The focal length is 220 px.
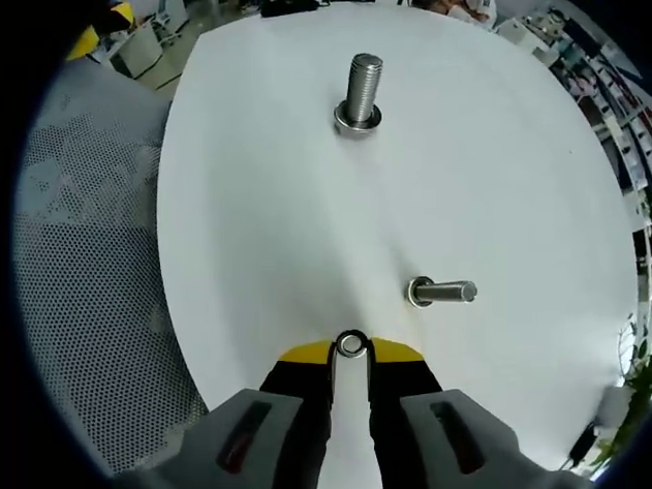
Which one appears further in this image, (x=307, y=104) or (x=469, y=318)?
(x=307, y=104)

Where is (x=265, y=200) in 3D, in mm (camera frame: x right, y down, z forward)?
(-44, -32, 150)

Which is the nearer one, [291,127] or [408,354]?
[408,354]

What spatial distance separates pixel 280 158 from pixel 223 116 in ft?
0.294

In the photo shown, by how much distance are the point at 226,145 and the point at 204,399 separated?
0.211 metres

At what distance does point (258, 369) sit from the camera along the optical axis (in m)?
0.126

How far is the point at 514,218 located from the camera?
147mm

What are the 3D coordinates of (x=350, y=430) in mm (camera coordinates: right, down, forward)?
(15, 136, 115)

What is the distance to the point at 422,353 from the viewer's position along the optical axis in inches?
5.02

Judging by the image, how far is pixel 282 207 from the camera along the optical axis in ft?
0.489

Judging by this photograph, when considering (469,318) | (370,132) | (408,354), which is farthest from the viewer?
(370,132)

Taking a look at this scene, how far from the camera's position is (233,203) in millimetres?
150

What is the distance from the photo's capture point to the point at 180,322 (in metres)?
0.132

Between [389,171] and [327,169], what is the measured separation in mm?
47

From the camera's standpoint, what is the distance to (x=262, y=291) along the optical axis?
0.138 m

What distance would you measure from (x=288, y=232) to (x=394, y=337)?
10.0 cm

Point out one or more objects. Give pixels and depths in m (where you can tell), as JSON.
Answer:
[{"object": "upright threaded stud", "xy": [361, 89], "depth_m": 0.114}, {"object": "white table", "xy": [511, 183], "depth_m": 0.155}, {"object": "white mesh chair", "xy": [87, 254]}, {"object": "small metal washer", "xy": [351, 344], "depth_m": 0.128}]

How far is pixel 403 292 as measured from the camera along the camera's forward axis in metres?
0.137
